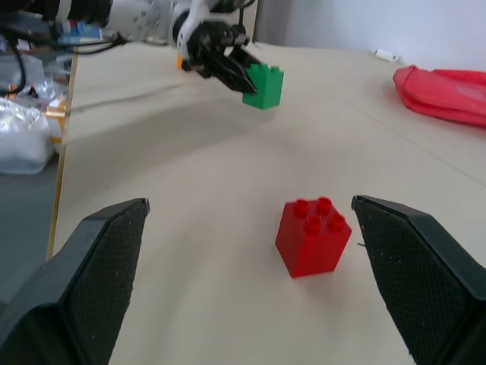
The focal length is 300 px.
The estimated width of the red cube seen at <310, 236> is 5.1 cm.
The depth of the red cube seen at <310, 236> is 17.1 cm.
